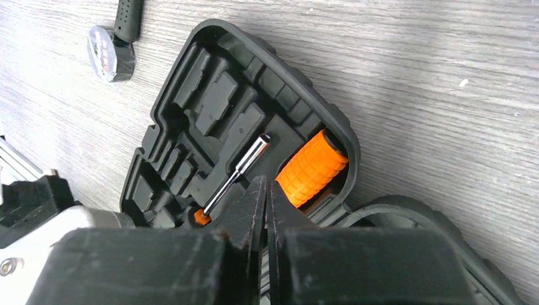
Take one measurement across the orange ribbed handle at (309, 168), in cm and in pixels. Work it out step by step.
True span ≈ 2.5 cm
Endpoints: (295, 153), (324, 185)
Span in pixels = √((324 - 295)² + (185 - 153)²) = 43 px
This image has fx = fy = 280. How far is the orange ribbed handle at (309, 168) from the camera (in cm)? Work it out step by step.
Depth = focal length × true span / span in pixels = 280 × 2.5 / 43 = 16.3 cm
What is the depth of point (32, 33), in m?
0.38
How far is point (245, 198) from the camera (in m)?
0.11
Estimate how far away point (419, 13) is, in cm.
13.8
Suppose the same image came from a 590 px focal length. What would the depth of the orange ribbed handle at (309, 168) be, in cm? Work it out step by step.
Depth = focal length × true span / span in pixels = 590 × 2.5 / 43 = 34.3 cm
